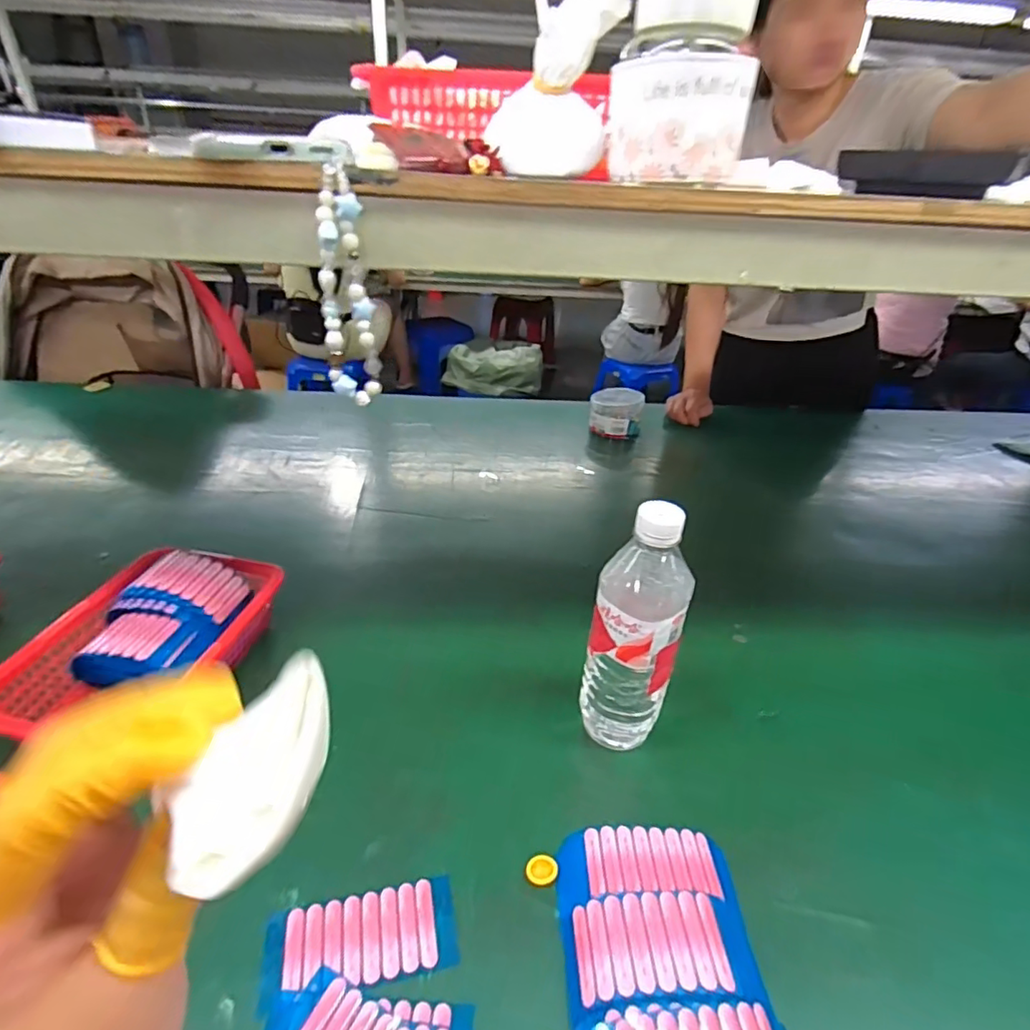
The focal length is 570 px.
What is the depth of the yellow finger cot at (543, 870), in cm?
40.1
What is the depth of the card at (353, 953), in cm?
36.4
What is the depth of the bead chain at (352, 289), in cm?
32.3
